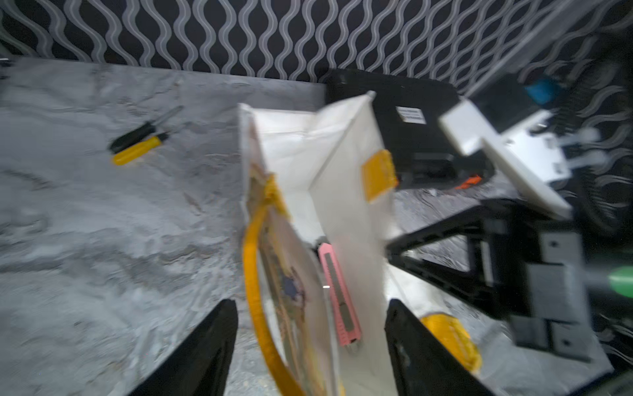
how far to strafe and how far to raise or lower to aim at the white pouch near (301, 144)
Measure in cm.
Left: 1.2 cm / up: 1.4 cm.
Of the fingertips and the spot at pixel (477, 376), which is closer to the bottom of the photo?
The spot at pixel (477, 376).
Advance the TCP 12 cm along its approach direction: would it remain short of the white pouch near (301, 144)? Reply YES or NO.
YES.
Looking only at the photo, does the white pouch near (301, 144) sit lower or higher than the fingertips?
Higher.
